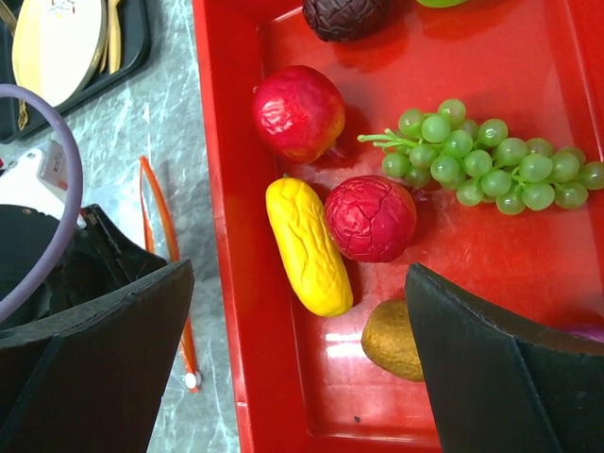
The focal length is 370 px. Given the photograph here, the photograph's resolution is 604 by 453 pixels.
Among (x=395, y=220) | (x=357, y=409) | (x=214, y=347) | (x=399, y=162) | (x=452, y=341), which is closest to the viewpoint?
(x=452, y=341)

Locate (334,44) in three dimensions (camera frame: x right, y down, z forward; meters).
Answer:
(0.023, -0.166, 0.340)

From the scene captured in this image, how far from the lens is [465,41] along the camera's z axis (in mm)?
290

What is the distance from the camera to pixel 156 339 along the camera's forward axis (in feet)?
0.38

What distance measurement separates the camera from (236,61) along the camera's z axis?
33.6cm

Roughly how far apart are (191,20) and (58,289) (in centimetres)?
34.1

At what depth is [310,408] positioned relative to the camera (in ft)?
1.08

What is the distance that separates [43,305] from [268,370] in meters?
0.17

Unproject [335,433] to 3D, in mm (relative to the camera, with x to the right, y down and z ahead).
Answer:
(23, 183, 322)

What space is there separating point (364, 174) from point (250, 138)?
0.351 ft

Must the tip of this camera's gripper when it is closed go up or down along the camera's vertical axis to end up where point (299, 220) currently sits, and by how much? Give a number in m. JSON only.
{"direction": "up", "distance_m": 0.022}

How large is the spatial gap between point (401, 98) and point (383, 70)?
1.23 inches

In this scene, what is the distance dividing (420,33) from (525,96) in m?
0.10

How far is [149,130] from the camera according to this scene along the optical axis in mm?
448

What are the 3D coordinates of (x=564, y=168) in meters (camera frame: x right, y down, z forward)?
(0.163, -0.036, 0.233)

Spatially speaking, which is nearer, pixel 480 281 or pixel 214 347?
pixel 480 281

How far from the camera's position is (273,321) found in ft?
1.04

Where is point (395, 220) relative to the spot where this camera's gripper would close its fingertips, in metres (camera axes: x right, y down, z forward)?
(0.065, -0.021, 0.106)

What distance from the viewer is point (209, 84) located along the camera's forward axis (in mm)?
307

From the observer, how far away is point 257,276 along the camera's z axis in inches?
12.19

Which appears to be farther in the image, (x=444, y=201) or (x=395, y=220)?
(x=444, y=201)

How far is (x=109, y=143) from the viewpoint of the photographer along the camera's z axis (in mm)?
480

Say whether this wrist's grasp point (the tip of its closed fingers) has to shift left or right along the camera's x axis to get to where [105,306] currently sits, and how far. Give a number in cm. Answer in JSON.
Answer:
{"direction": "left", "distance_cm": 4.8}

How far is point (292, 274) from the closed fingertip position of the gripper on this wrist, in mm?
149

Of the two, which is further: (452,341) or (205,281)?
(205,281)

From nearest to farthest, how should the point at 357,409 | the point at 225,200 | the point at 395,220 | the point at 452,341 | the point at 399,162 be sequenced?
the point at 452,341, the point at 395,220, the point at 399,162, the point at 225,200, the point at 357,409

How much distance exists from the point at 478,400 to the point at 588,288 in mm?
224
